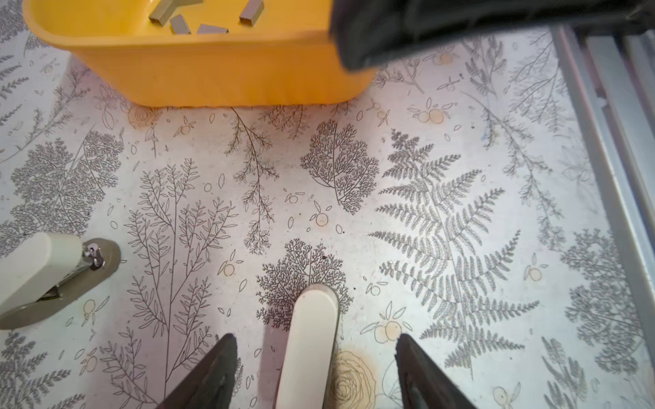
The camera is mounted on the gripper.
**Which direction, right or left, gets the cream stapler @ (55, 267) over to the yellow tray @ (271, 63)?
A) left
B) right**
B

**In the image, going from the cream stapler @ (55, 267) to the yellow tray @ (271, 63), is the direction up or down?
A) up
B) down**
A

